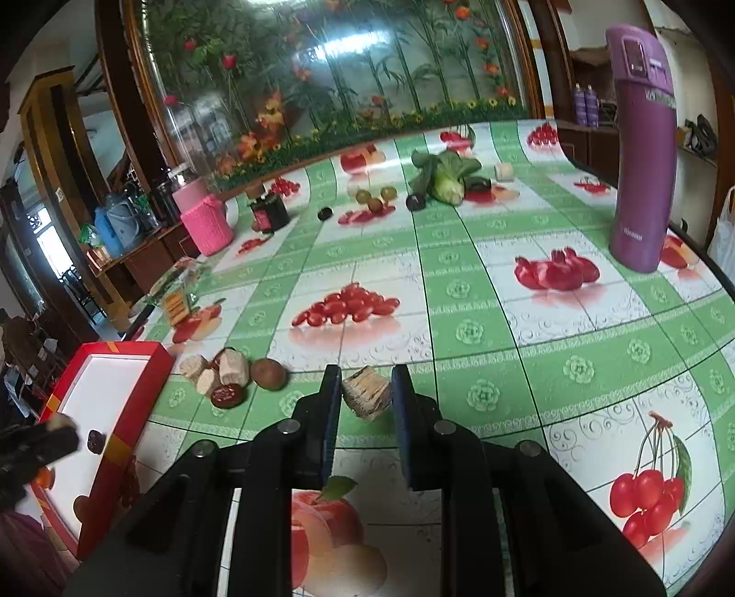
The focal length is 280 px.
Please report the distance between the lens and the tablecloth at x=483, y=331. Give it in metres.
0.187

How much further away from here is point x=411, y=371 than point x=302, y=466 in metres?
0.114

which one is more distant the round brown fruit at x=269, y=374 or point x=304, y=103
point x=304, y=103

